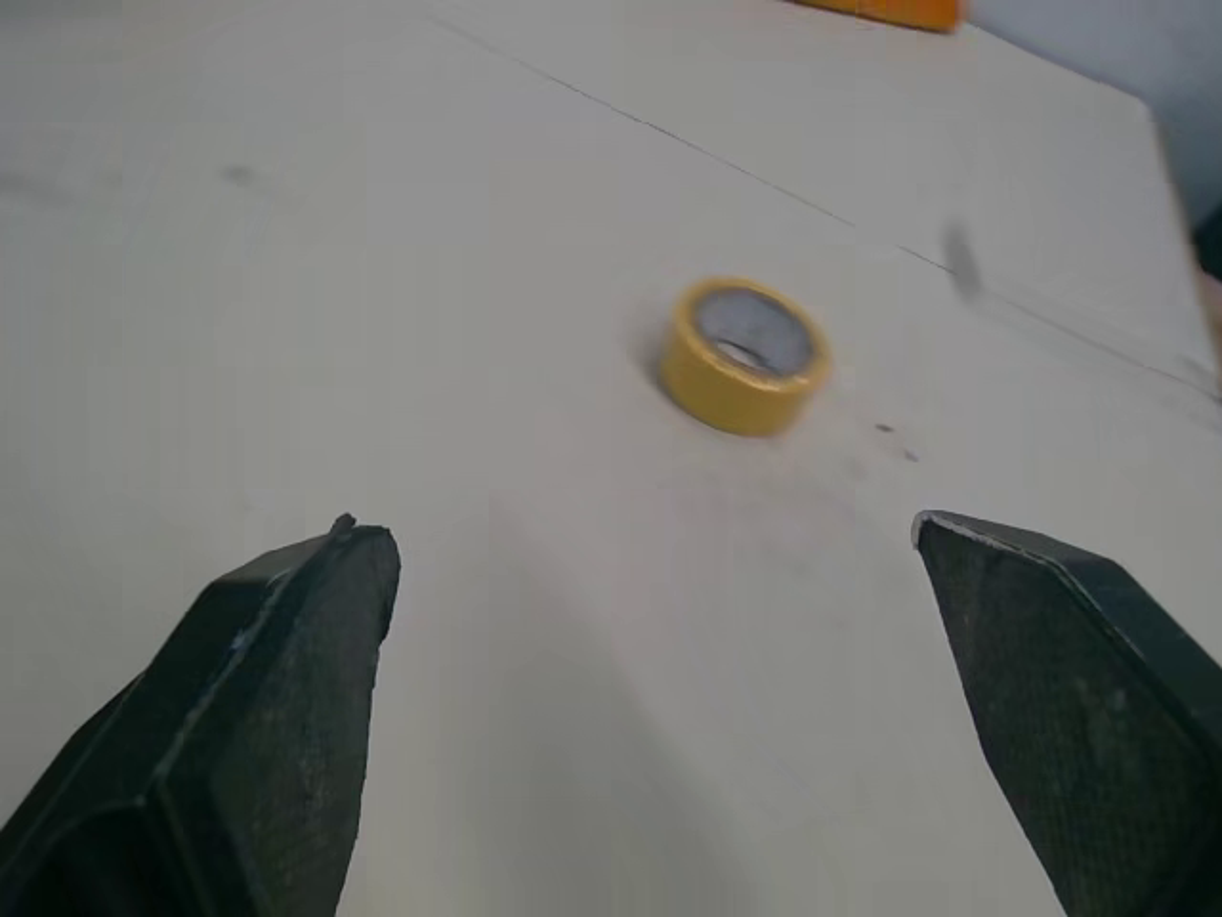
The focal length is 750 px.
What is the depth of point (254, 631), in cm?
6.4
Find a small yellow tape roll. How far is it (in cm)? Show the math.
Position in the image: (745, 362)
Opposite edges: (672, 323), (810, 392)
Apparent size = sqrt((810 - 672)^2 + (392 - 323)^2) = 154 px
Real size: about 4.2 cm
Depth = focal length * real size / apparent size = 750 * 4.2 / 154 = 20.5 cm
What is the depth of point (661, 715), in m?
0.147
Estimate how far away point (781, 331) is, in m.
0.221
